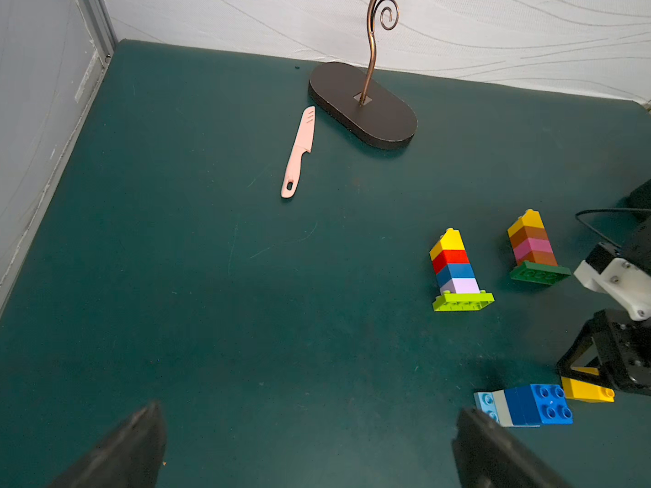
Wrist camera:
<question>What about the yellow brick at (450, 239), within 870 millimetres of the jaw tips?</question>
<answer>yes</answer>
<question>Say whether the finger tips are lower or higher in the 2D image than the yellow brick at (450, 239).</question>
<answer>lower</answer>
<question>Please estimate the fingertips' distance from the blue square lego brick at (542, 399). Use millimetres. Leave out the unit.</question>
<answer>304</answer>
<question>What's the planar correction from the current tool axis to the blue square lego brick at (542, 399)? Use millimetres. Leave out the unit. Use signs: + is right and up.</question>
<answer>220, -158</answer>
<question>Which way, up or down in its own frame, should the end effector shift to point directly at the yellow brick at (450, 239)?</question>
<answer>down</answer>
